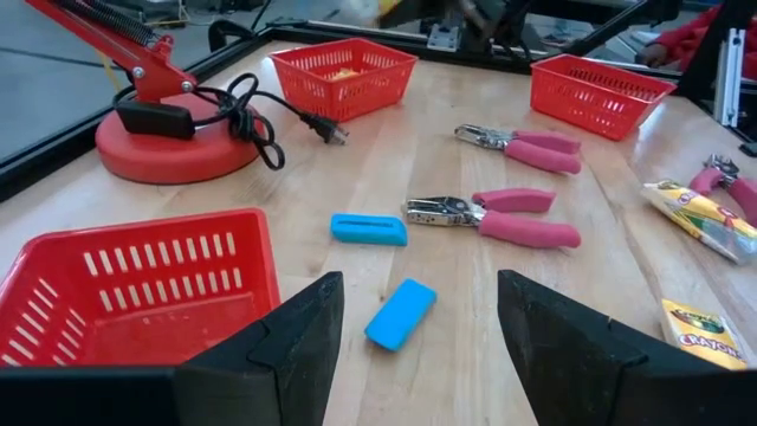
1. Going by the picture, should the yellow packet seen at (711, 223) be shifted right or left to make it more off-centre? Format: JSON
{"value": "right"}
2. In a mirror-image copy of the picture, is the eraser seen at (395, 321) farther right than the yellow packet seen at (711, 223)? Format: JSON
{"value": "yes"}
